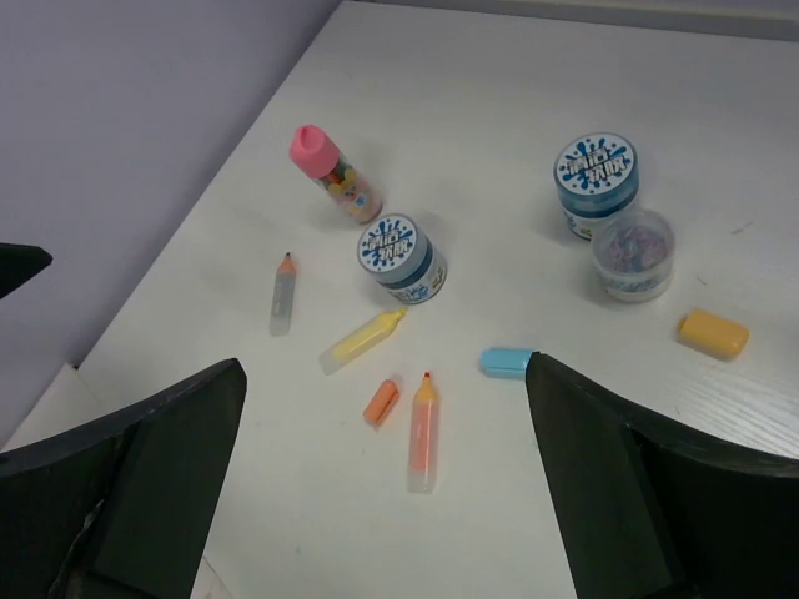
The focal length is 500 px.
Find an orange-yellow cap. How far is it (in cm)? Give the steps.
Position in the image: (713, 333)
Edges: (705, 352), (718, 317)
Apparent size = √((718 - 705)² + (352 - 317)²) = 37 px
Real size ≈ 2.8 cm
Distance = focal length · real size / apparent size = 500 · 2.8 / 37 = 37.8 cm
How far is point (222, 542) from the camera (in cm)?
47.9
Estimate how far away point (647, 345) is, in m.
0.383
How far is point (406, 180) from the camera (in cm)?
56.2
